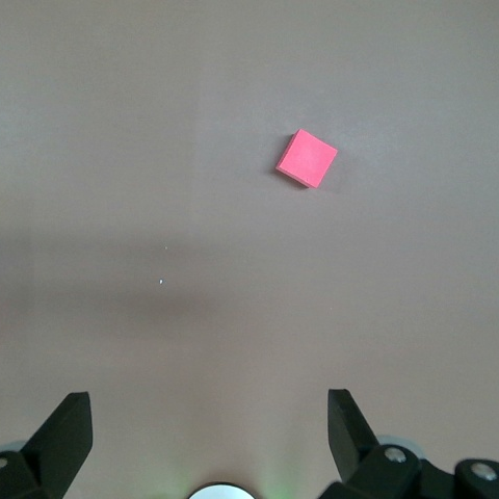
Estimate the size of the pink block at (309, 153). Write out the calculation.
Physical span ≈ 6.2 cm
Opposite edges: (295, 179), (317, 139)
Span in pixels = sqrt((317 - 295)^2 + (179 - 139)^2) = 46 px
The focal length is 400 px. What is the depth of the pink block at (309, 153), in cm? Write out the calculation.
Depth = focal length * physical span / span in pixels = 400 * 6.2 / 46 = 53.9 cm
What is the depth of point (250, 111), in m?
0.600
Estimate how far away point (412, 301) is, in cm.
64.6
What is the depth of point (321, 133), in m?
0.605
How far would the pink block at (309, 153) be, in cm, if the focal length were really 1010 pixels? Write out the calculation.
Depth = focal length * physical span / span in pixels = 1010 * 6.2 / 46 = 136.1 cm
